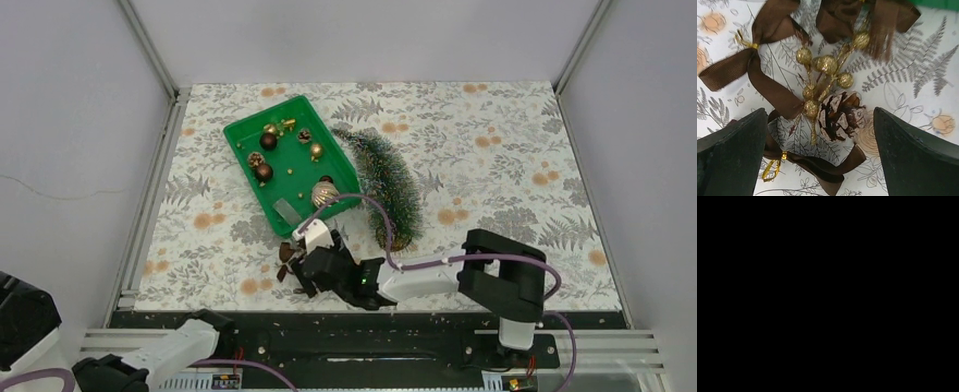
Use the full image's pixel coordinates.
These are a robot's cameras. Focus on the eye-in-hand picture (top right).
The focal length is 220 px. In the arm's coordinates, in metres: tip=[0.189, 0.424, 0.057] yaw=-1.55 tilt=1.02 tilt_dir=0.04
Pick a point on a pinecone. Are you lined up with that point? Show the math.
Pinecone: pixel (836, 114)
Where the gripper would land if it went straight down: (820, 115)
Error right in the picture: about 0.013 m
Error up in the picture: about 0.000 m
Picture right, in the arm's axes = (cos(yaw), sin(yaw)) = (cos(-1.55), sin(-1.55)) = (0.021, -1.000)
Picture up, in the arm's axes = (-sin(yaw), cos(yaw)) = (1.000, 0.021)
Move = error right * picture right + error up * picture up = 0.013 * (0.021, -1.000) + 0.000 * (1.000, 0.021) = (0.000, -0.013) m
Goal = tip + move = (0.189, 0.424) + (0.000, -0.013) = (0.189, 0.411) m
Length of the move = sqrt(0.000^2 + (-0.013)^2) = 0.013 m
Lined up (within 0.02 m)? 0.013 < 0.02, so yes
